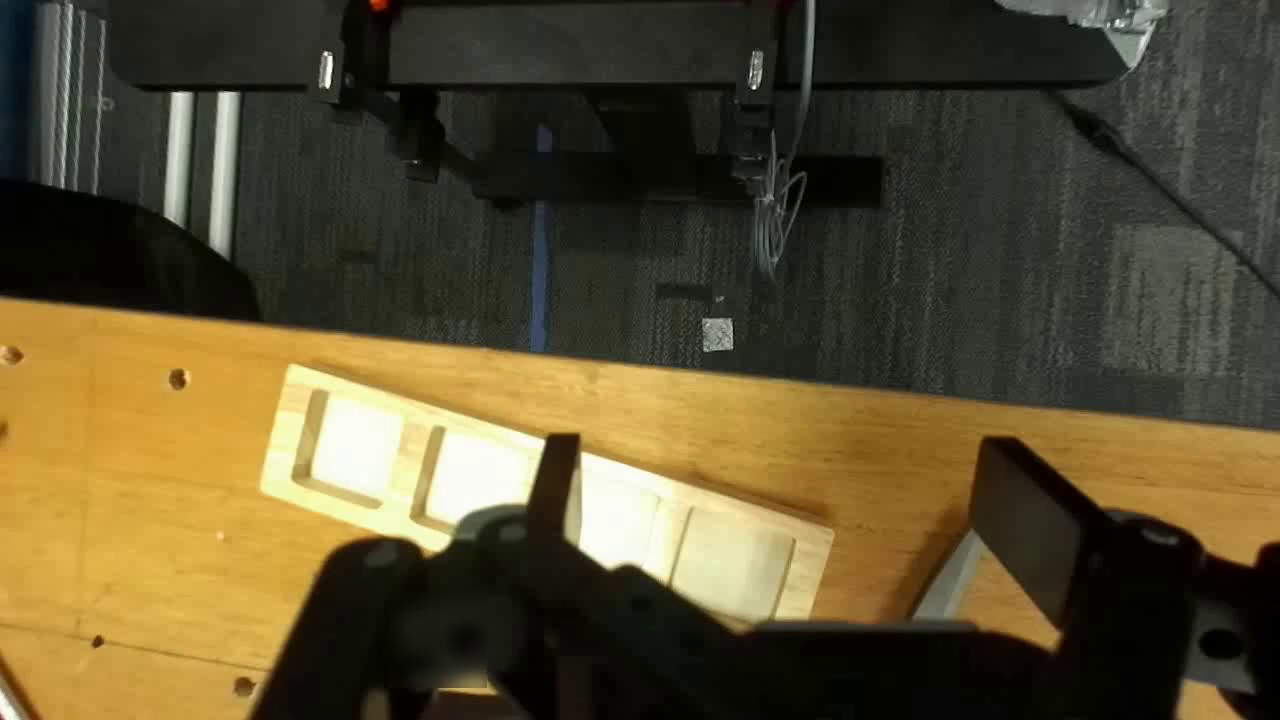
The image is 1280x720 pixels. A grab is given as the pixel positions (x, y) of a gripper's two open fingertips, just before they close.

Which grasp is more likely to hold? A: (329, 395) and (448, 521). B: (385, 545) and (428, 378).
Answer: B

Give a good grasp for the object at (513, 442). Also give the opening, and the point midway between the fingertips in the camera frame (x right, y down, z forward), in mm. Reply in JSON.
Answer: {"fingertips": [[377, 551], [423, 369]], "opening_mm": 78, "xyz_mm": [-98, 40, 297]}

